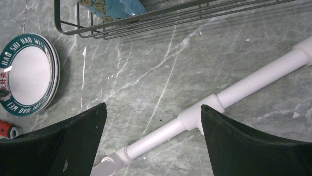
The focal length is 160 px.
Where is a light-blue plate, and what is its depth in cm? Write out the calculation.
Pixel: (110, 7)
Opposite edges: (90, 10), (146, 10)
Size in the image = 146 - 90 = 56 px
Actual size: about 9.2 cm
Distance from the camera = focal length * actual size / size in the image = 160 * 9.2 / 56 = 26.3 cm
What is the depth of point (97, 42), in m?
0.358
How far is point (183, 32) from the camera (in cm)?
29.4
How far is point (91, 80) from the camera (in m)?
0.358
